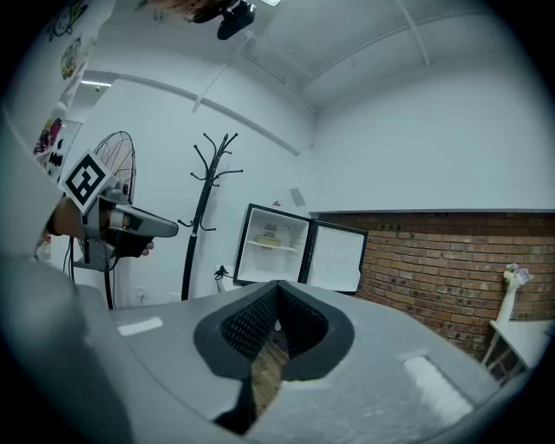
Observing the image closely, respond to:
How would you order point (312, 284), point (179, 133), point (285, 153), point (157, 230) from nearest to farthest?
1. point (157, 230)
2. point (312, 284)
3. point (179, 133)
4. point (285, 153)

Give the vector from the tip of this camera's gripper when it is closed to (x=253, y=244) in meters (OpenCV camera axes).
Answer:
(-0.170, 0.135, 0.808)

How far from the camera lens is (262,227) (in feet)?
3.075

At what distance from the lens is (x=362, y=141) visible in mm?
991

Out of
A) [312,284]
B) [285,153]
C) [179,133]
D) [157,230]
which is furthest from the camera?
[285,153]

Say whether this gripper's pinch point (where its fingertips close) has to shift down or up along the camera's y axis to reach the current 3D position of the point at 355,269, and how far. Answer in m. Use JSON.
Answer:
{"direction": "down", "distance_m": 0.276}

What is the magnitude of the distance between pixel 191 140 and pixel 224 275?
1.066m

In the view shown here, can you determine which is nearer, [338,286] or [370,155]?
[338,286]

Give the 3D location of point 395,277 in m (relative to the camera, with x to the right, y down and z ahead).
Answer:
(0.871, 0.445, 0.740)

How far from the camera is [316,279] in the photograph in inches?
28.07

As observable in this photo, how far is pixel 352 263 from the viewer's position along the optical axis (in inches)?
29.98

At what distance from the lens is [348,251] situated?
2.545 ft

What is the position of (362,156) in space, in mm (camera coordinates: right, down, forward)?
(746, -555, 993)

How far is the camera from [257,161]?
121.2cm

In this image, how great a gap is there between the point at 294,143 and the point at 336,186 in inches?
27.83

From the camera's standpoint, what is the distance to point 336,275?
0.741 meters

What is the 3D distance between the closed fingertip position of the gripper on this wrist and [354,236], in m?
0.852

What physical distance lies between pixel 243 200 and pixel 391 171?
1.238 metres

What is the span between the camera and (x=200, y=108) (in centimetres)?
86.4

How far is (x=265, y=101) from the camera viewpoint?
1180 millimetres

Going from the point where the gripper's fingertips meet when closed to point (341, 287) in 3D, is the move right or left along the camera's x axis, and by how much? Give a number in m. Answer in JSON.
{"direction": "right", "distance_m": 0.397}

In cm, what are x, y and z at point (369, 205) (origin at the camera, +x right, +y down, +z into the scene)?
(71.3, -10.6, 90.2)

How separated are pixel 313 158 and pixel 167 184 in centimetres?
155.0

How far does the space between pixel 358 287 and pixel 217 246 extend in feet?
4.108

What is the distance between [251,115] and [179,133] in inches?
27.55

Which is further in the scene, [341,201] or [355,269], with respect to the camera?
[341,201]

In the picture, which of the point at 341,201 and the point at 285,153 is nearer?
the point at 341,201
